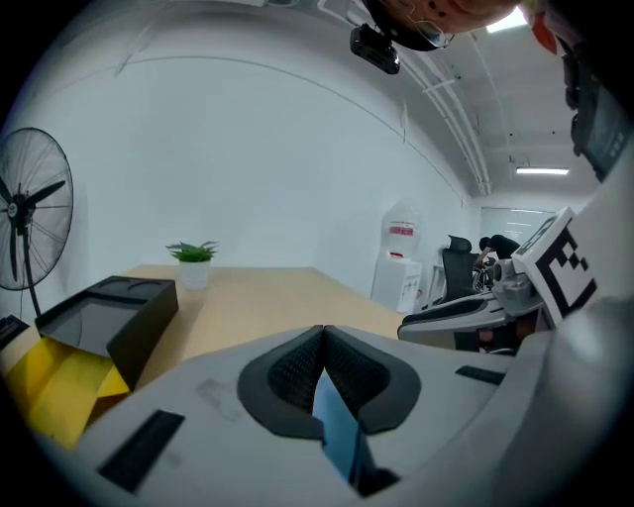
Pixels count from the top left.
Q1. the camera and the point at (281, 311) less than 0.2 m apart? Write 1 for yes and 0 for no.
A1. 0

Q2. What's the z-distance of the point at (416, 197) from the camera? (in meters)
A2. 1.410 m

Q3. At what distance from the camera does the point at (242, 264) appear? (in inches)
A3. 29.3 in

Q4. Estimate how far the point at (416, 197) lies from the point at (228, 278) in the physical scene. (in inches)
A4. 71.0 in

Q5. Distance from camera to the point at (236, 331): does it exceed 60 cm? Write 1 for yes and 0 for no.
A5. 0

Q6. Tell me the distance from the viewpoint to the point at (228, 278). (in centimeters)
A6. 54.9 cm

